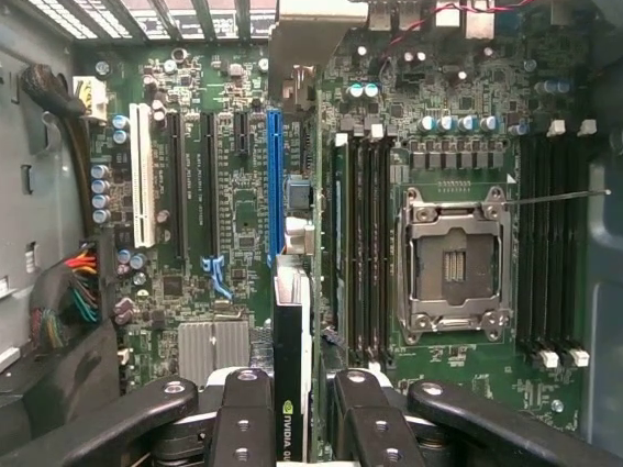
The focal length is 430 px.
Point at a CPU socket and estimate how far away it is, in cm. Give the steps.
Pixel: (454, 280)
Edge pixels: (453, 202), (453, 330)
Size in pixels = 330 - 202 = 128 px
Actual size ≈ 8.3 cm
Distance from the camera = focal length × actual size / size in pixels = 430 × 8.3 / 128 = 27.9 cm
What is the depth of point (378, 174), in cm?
27.3
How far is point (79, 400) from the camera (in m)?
0.202
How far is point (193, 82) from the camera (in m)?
0.269
